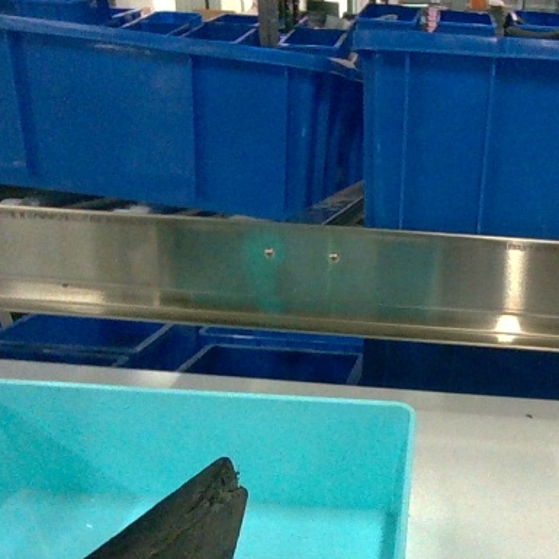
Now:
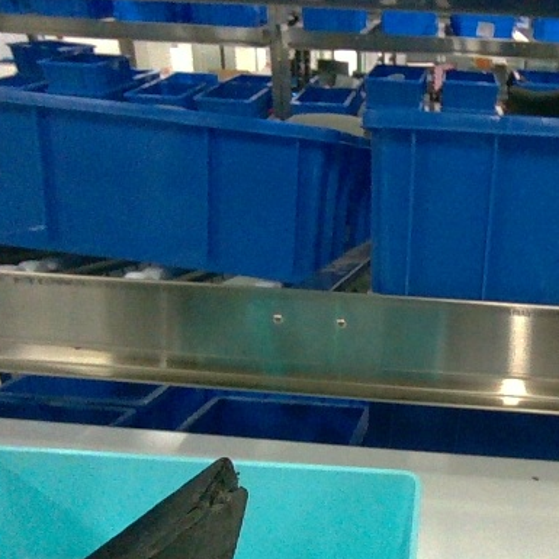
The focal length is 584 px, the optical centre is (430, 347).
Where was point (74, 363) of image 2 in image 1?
[63, 302]
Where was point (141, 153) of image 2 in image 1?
[123, 82]
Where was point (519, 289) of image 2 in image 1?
[515, 224]
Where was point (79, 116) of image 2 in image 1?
[54, 42]
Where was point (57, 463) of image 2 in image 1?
[49, 396]
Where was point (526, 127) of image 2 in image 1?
[525, 49]
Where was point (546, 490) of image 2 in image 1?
[540, 427]
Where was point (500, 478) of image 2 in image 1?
[494, 416]
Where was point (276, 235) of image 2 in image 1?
[266, 171]
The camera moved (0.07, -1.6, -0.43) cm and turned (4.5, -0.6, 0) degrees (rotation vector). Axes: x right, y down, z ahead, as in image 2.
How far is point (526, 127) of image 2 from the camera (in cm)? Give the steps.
Match in image 1: (525, 49)
Lens distortion: small
With the camera's turn undone = (525, 49) rotated by (-4.5, 0.6, 0) degrees = (528, 104)
Parallax in y = 104 - 127 = -23 px
Pixels from centre = 104 - 347 = -243 px
Depth = (focal length * move down - pixels from centre * move ahead) / parallax = (584 * (-1.6) - (-243) * (-0.43)) / (-23) = (-934.4 - 104.49) / (-23) = -1038.89 / (-23) = 45.2 cm
